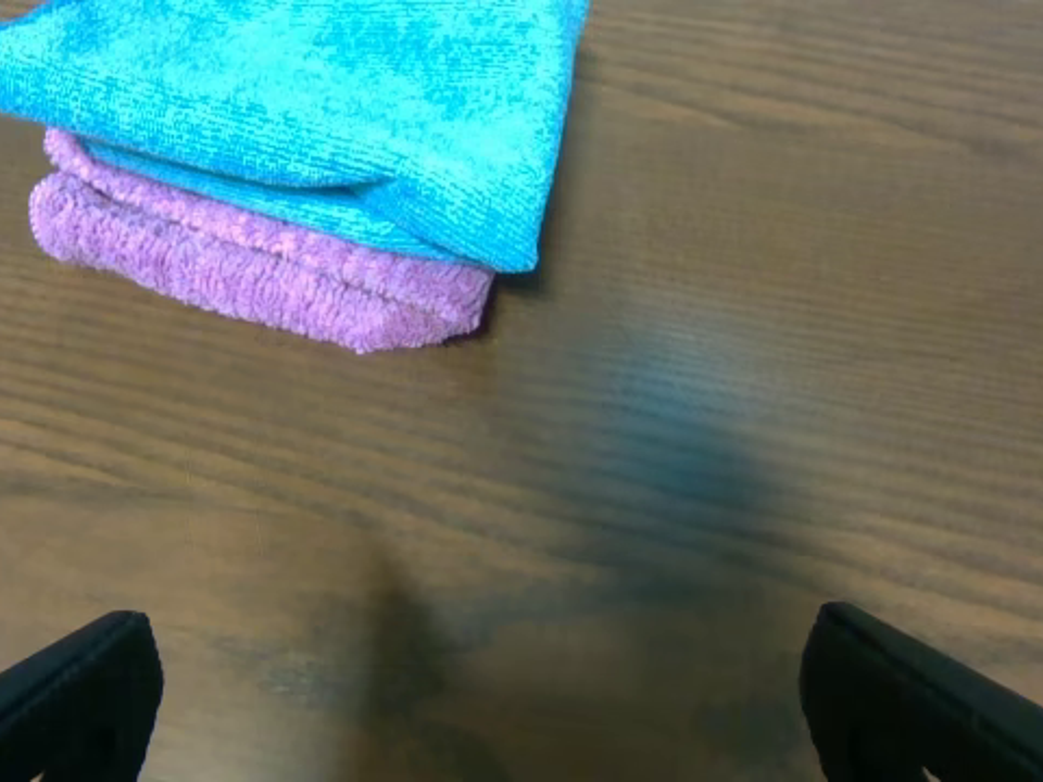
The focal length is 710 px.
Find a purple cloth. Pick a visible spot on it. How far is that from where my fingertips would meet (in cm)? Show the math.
Where the fingertips would meet: at (461, 642), depth ≈ 9.5 cm
Purple cloth: at (242, 263), depth ≈ 21.5 cm
Forward = object depth - fingertip depth = 21.5 - 9.5 = 12.0 cm
Right of the fingertips ≈ -6.8 cm
Down from the fingertips ≈ -7.3 cm
Total distance = √(forward² + right² + down²) = √(12.0² + (-6.8)² + (-7.3)²) = 15.6 cm
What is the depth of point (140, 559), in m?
0.191
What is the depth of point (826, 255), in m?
0.238
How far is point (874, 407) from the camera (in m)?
0.210
